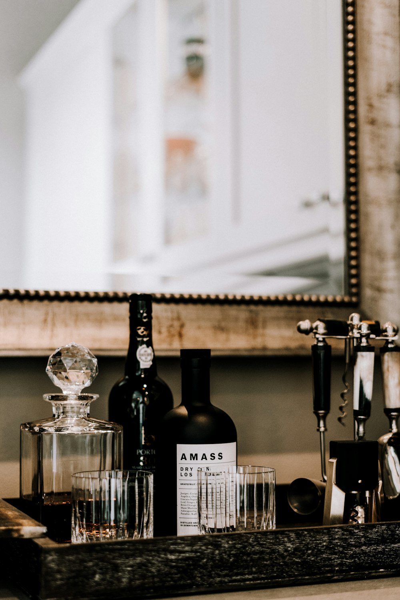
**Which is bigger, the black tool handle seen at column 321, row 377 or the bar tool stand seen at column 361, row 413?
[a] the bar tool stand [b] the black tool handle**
[a] the bar tool stand

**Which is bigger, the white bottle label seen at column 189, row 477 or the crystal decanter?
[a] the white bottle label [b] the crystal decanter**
[b] the crystal decanter

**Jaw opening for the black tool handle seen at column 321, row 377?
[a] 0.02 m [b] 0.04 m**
[a] 0.02 m

